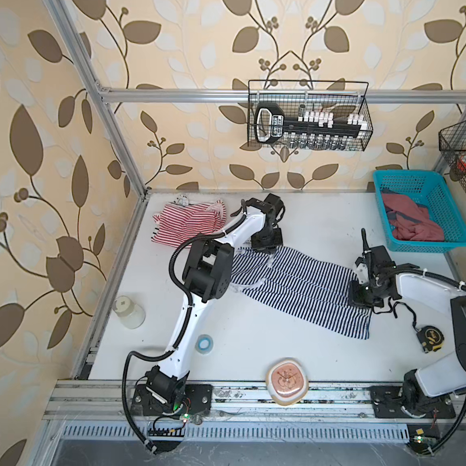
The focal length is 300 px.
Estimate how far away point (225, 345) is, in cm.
85.1
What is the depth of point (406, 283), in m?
0.655
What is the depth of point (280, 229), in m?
0.969
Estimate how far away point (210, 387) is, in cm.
77.5
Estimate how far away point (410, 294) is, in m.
0.634
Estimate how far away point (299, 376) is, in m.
0.769
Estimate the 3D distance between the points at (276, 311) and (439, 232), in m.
0.645
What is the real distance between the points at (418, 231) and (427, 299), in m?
0.488
